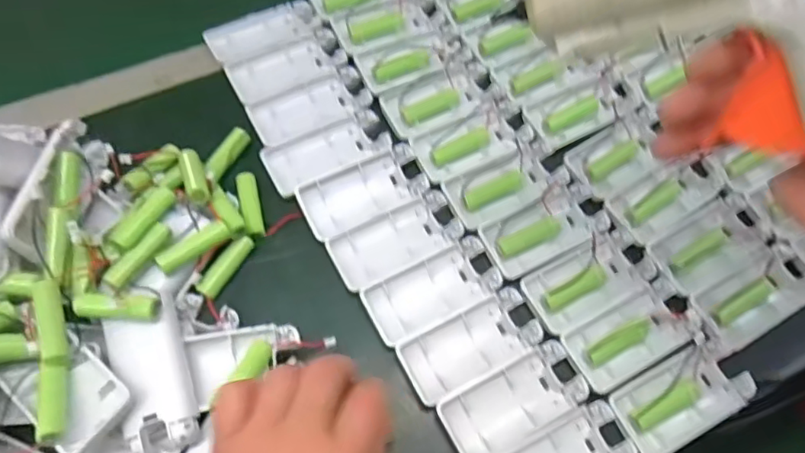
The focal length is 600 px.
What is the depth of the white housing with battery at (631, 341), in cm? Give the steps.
Edge pixels: (586, 380), (694, 311)
Physical size ≈ 8.8 cm
Size in pixels = √((694 - 586)² + (380 - 311)²) = 128 px
Depth = focal length × physical size / size in pixels = 600 × 8.8 / 128 = 41.2 cm
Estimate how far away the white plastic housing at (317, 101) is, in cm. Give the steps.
Edge pixels: (257, 135), (367, 89)
Physical size ≈ 9.6 cm
Size in pixels = √((367 - 257)² + (135 - 89)²) = 119 px
Depth = focal length × physical size / size in pixels = 600 × 9.6 / 119 = 48.4 cm
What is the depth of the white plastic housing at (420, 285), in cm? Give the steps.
Edge pixels: (365, 309), (483, 248)
Physical size ≈ 9.2 cm
Size in pixels = √((483 - 365)² + (309 - 248)²) = 133 px
Depth = focal length × physical size / size in pixels = 600 × 9.2 / 133 = 41.5 cm
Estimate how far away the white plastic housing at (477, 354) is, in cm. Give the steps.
Edge pixels: (408, 379), (529, 310)
Physical size ≈ 9.3 cm
Size in pixels = √((529 - 408)² + (379 - 310)²) = 139 px
Depth = focal length × physical size / size in pixels = 600 × 9.3 / 139 = 40.1 cm
